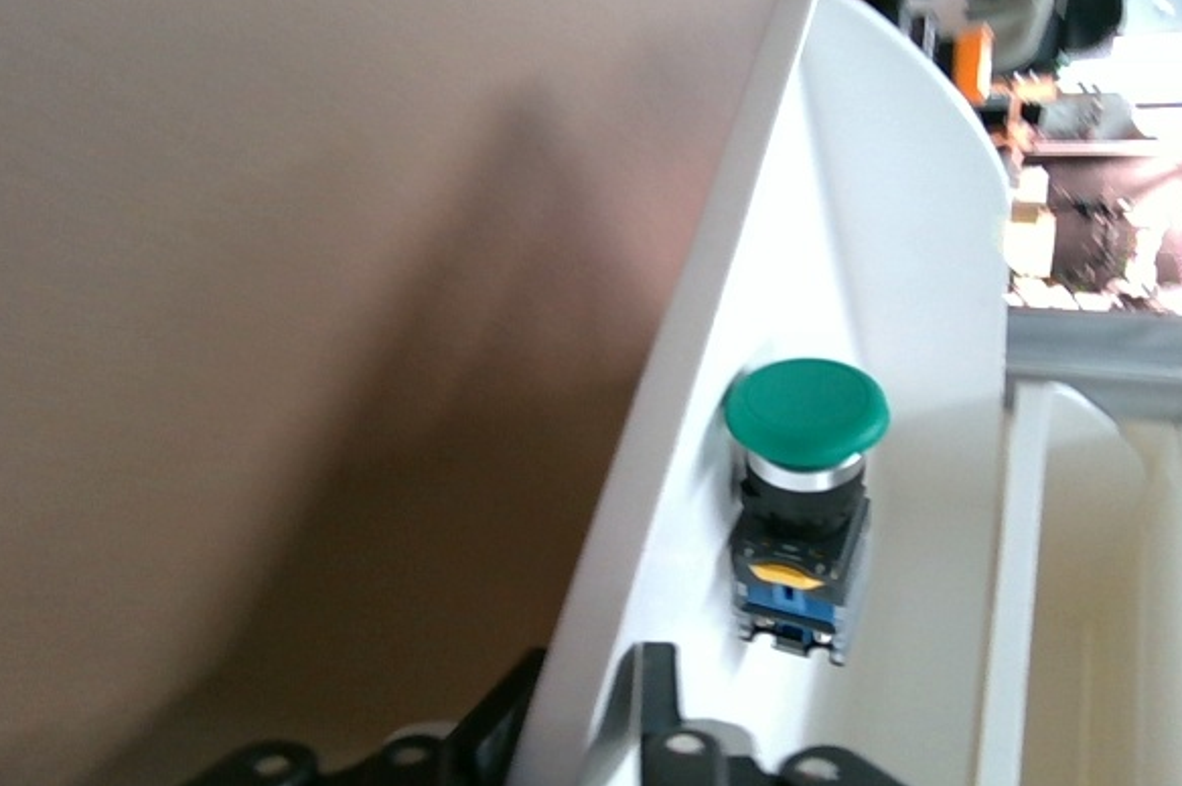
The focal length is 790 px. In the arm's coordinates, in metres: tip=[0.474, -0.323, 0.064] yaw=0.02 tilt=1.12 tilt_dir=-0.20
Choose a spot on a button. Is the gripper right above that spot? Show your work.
Button: pixel (803, 473)
Going straight down, the gripper lands at: (350, 611)
Offset right in the image: about 0.061 m
Offset up in the image: about 0.030 m
Image right, in the arm's axes = (cos(yaw), sin(yaw)) = (cos(0.02), sin(0.02)) = (1.000, 0.020)
Image up, in the arm's axes = (-sin(yaw), cos(yaw)) = (-0.020, 1.000)
Move = offset right * image right + offset up * image up = 0.061 * (1.000, 0.020) + 0.030 * (-0.020, 1.000) = (0.060, 0.031) m
Goal = tip + move = (0.474, -0.323) + (0.060, 0.031) = (0.534, -0.292) m
Length of the move = sqrt(0.060^2 + 0.031^2) = 0.068 m
Lined up (within 0.02 m)? 0.068 >= 0.02, so no
